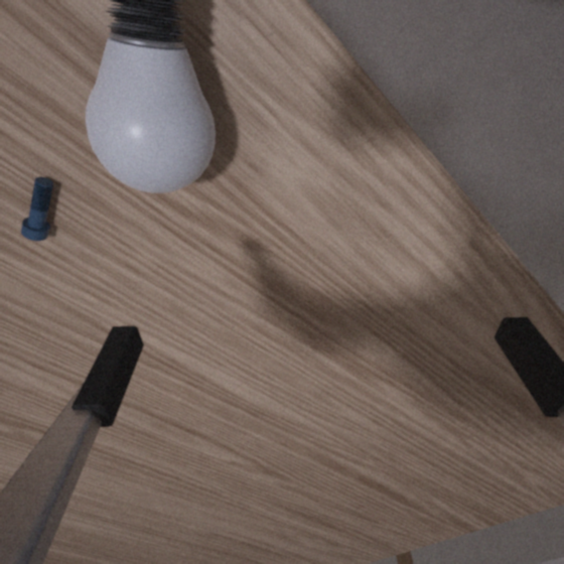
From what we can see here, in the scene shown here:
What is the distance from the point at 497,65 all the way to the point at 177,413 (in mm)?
1110

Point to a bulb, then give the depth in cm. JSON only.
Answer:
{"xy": [149, 102], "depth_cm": 12.2}

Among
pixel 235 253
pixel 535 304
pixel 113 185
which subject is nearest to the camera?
pixel 113 185

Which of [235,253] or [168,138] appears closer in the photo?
[168,138]

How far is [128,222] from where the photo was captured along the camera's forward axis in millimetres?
197

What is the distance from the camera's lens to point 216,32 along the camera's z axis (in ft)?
0.478

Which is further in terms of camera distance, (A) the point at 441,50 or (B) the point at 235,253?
(A) the point at 441,50

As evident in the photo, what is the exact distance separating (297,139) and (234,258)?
0.249 ft

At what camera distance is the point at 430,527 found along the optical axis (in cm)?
46.0

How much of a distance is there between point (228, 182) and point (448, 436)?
0.983ft

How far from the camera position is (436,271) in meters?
0.217

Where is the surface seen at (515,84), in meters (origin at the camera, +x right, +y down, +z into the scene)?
(0.612, -0.520, 0.952)

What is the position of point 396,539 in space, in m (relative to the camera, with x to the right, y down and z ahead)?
(0.153, 0.345, 0.486)

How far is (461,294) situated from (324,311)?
0.086 metres

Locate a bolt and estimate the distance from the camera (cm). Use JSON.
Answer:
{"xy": [38, 212], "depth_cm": 18.3}

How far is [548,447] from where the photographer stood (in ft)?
1.119

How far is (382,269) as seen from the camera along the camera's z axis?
21.6cm

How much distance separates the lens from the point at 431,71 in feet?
3.064

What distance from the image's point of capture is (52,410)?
30.5cm
